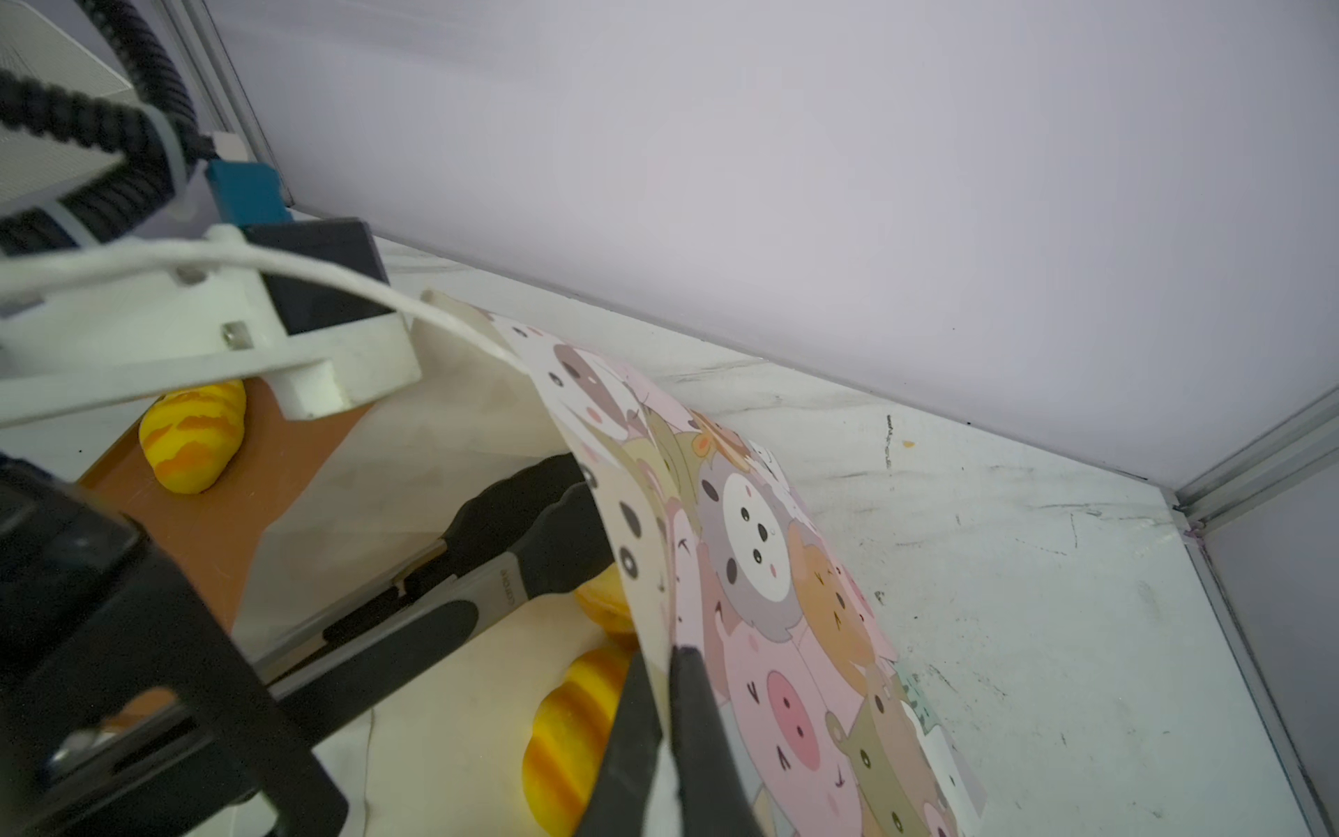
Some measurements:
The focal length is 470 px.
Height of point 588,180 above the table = 124 millimeters.
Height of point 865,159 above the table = 206 millimeters.
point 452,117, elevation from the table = 148 millimeters.
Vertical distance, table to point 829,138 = 215 millimeters.
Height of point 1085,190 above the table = 223 millimeters.
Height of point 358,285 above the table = 276 millimeters.
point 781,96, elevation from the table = 235 millimeters.
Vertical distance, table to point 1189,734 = 0 millimeters.
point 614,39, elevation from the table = 247 millimeters.
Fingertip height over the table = 250 millimeters.
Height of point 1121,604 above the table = 0 millimeters.
